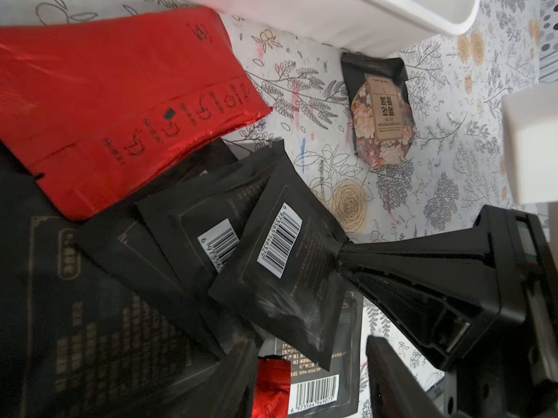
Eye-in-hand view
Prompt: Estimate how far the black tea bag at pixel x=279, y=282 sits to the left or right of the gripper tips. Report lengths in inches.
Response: left: 0.5 inches

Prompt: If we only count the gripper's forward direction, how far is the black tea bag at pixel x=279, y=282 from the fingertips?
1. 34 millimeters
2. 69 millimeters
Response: 1. 34 millimeters

